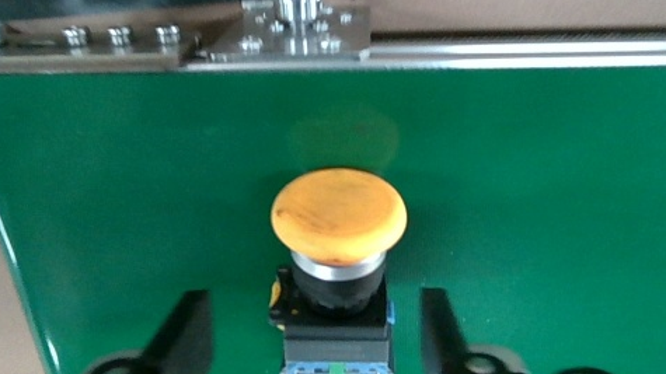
The physical width of the yellow button near (338, 216) comes out to 0.039 m.
Along the camera's viewing axis, the yellow button near (338, 216) is 0.157 m out.
